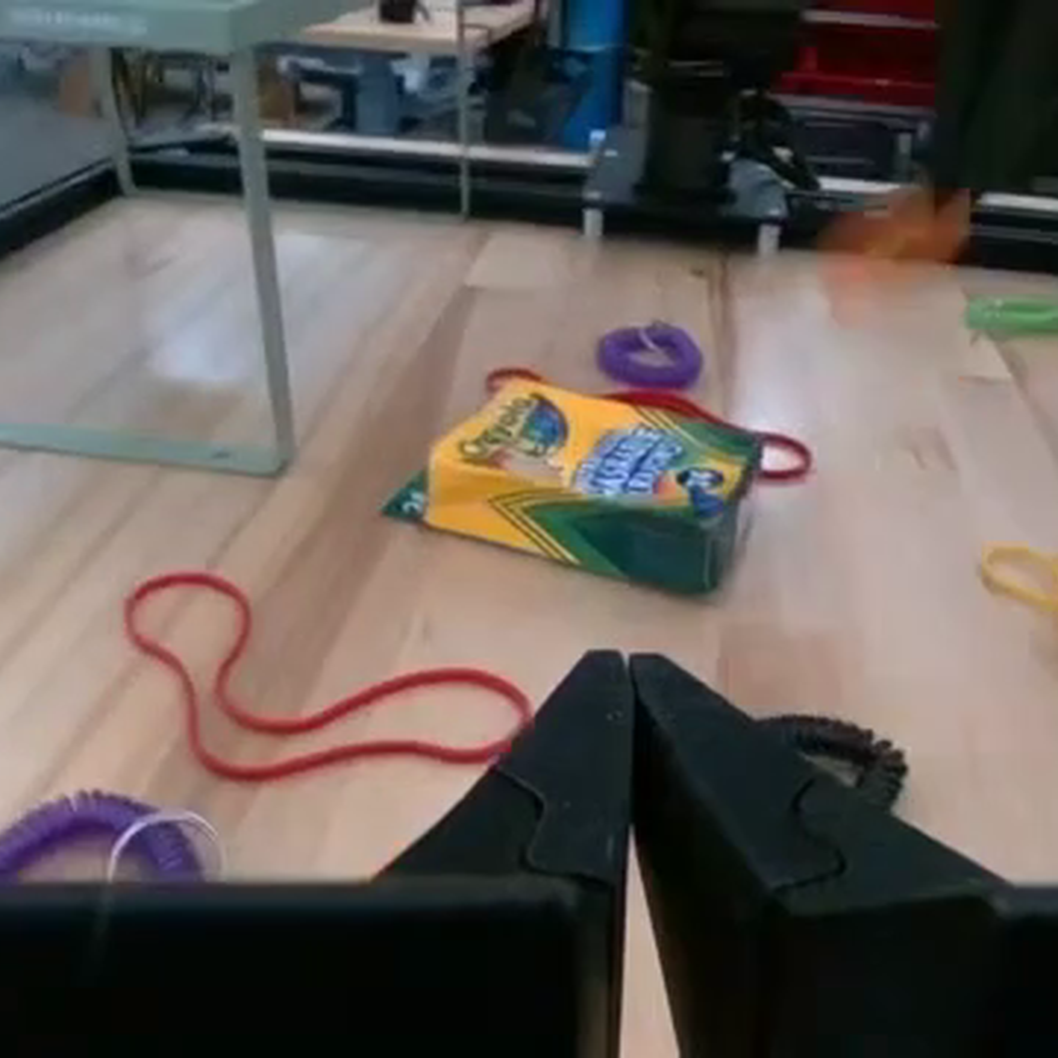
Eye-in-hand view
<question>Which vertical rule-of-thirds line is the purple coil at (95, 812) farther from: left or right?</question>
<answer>right</answer>
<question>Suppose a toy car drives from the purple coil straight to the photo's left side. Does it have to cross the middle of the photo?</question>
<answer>no</answer>
